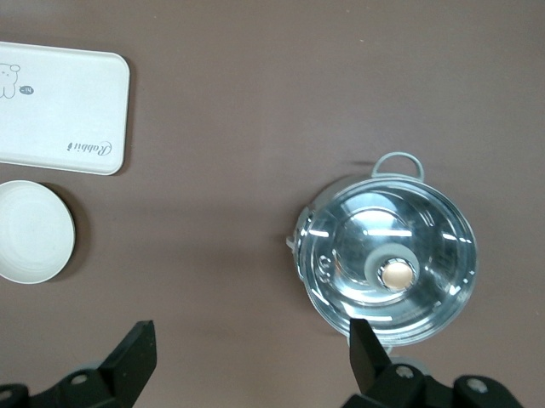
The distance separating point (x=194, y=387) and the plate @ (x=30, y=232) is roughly 44.3cm.
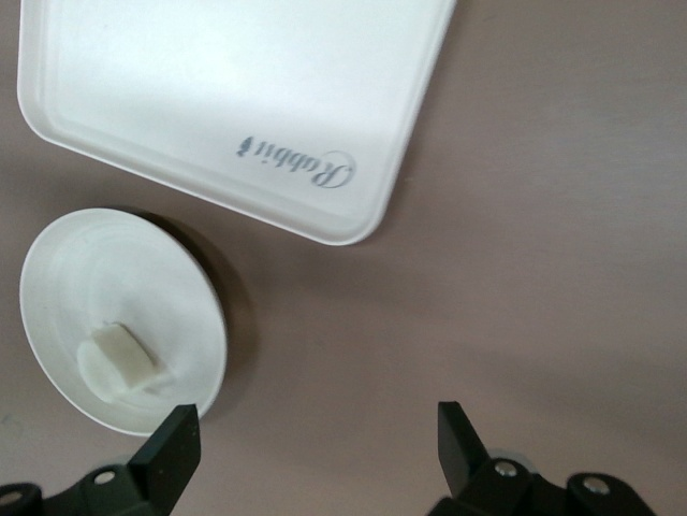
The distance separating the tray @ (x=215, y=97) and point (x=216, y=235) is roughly 10.3cm.
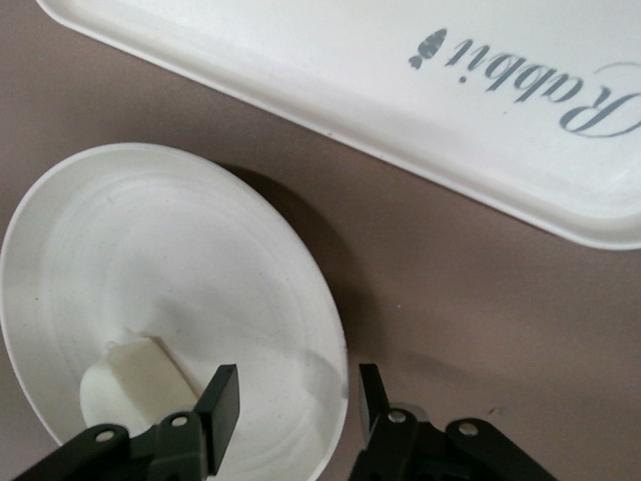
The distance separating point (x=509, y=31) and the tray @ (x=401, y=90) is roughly 4.3cm.
